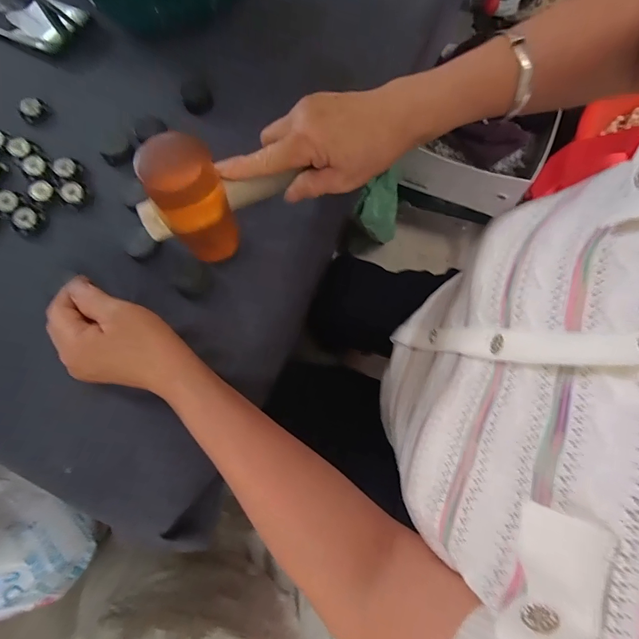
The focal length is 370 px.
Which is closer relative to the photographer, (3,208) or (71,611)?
(3,208)

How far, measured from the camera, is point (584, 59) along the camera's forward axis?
0.884ft

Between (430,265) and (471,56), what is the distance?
0.674 metres

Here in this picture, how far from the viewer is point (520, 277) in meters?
0.222

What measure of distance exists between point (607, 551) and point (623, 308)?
95 millimetres

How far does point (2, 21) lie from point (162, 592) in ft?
2.588

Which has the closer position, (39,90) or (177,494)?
(177,494)

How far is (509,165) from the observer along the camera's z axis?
0.770 m

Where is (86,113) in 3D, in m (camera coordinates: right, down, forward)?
(-0.277, -0.245, 0.442)

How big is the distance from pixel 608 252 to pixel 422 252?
30.79 inches

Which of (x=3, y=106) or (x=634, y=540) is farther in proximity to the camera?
(x=3, y=106)

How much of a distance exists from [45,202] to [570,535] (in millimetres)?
506

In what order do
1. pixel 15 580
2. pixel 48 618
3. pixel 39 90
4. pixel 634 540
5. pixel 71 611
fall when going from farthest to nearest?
pixel 48 618
pixel 71 611
pixel 15 580
pixel 39 90
pixel 634 540

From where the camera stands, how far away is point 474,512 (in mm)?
191

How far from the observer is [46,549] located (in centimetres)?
56.4

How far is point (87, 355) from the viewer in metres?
0.267

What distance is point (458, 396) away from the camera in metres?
0.238

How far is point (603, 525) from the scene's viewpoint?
135mm

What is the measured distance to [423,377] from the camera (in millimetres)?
309

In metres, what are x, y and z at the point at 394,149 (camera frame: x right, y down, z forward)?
(0.054, -0.123, 0.269)

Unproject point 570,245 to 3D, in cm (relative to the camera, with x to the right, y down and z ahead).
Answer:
(13.2, -3.9, 19.7)

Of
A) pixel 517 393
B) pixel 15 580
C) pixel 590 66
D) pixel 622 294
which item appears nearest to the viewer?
pixel 622 294

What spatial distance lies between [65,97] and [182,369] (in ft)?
1.336
